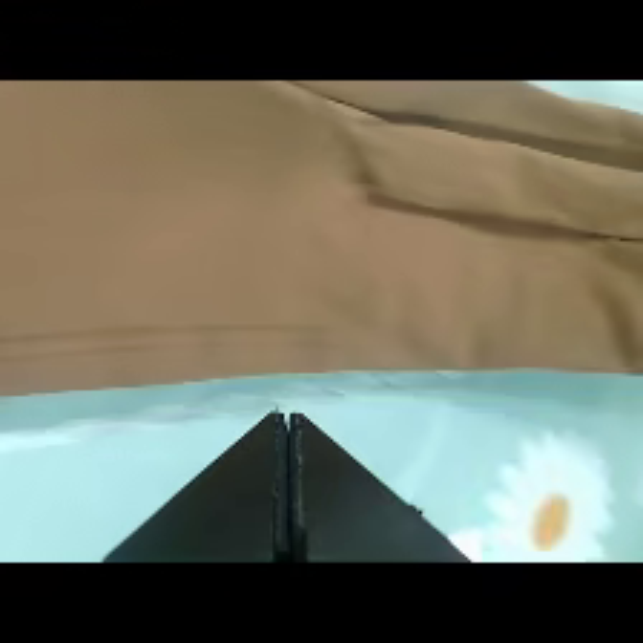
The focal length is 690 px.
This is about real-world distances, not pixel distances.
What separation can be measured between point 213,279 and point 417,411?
0.456 ft

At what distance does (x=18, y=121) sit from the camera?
25.8 centimetres

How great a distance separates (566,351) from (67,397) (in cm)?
29.0

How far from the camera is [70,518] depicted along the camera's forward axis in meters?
0.279

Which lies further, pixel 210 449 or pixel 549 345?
pixel 549 345

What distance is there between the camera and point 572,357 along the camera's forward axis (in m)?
0.419

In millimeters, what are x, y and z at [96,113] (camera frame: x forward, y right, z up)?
(272, -80, 87)

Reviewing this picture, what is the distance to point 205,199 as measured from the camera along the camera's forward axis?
29.5cm

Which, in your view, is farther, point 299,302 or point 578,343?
point 578,343

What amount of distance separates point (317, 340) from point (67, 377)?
11.4 cm

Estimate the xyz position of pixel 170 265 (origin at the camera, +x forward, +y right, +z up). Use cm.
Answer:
(28.9, -5.4, 2.8)

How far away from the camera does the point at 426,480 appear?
0.375 metres

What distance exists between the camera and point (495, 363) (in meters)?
0.388

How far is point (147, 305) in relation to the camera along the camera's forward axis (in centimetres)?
28.5

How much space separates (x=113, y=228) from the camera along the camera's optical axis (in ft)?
0.911

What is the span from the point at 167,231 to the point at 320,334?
0.285ft

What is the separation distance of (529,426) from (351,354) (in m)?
0.143

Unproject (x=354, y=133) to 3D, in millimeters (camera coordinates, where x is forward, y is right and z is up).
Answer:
(331, 26, 96)

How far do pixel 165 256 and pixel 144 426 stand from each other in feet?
0.237

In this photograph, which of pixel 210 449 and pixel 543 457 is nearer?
pixel 210 449

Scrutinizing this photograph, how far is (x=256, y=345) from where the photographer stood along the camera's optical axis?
311 mm
